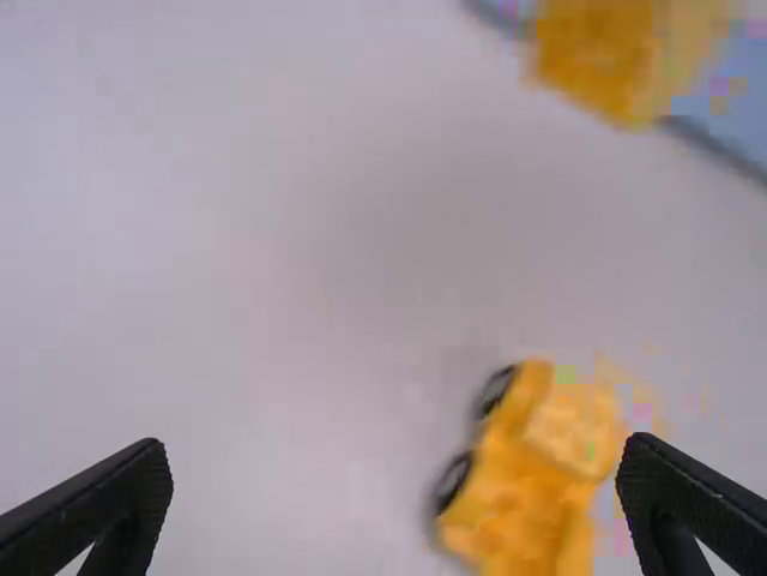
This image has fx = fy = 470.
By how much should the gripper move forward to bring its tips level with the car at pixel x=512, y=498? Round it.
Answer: Around 6 centimetres.
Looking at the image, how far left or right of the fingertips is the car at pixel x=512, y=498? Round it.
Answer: 5 centimetres to the right.
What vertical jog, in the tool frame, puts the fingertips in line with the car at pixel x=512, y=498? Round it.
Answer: 8 centimetres down.
